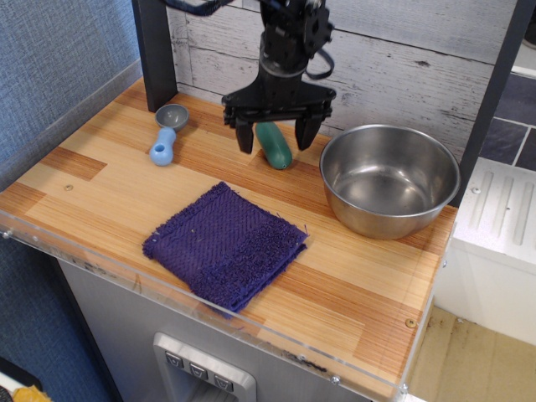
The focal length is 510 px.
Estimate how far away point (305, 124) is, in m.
0.48
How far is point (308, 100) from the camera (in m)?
0.45
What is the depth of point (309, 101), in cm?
45.1
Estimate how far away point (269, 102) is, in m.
0.44
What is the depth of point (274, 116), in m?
0.47
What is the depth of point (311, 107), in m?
0.46
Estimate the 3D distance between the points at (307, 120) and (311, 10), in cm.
12.9
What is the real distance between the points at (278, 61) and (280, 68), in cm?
0.5
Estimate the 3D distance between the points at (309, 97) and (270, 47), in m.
0.07
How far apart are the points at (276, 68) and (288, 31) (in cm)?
3.4
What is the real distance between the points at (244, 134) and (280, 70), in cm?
8.2
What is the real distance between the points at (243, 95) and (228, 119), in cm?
2.6
